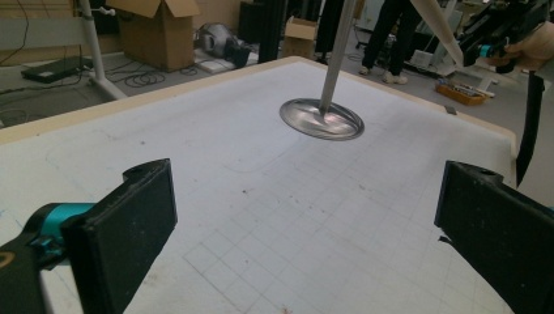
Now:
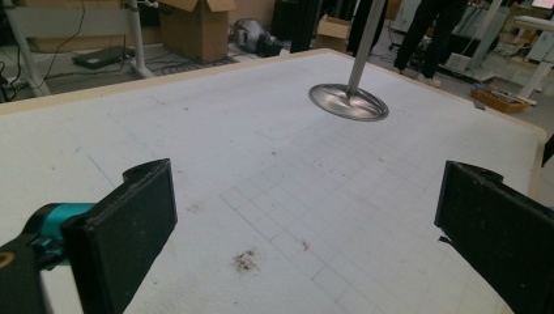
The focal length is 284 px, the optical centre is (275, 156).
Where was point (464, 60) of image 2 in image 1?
[427, 57]
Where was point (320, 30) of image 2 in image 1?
[288, 32]
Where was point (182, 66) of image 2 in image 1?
[146, 75]
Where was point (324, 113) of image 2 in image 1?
[298, 134]
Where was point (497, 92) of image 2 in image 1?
[459, 86]
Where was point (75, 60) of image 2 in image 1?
[24, 74]
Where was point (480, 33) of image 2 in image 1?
[439, 30]
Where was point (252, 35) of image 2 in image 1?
[219, 40]
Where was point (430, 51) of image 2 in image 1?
[395, 49]
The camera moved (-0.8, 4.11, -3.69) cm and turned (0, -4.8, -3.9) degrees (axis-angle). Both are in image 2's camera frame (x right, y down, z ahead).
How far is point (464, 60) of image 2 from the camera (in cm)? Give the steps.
Match in image 1: (427, 57)
Lens distortion: small
Without the rotation = (427, 57) rotated by (0, 4.8, 3.9) degrees = (466, 64)
Shift in y = 64 - 60 = 4 px, too small to triangulate
Depth: about 286.1 cm
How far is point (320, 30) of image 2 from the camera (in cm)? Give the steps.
Match in image 1: (288, 32)
Lens distortion: small
Without the rotation = (288, 32) rotated by (0, 4.8, 3.9) degrees = (320, 33)
Shift in y = 33 - 30 = 3 px, too small to triangulate
Depth: about 255.1 cm
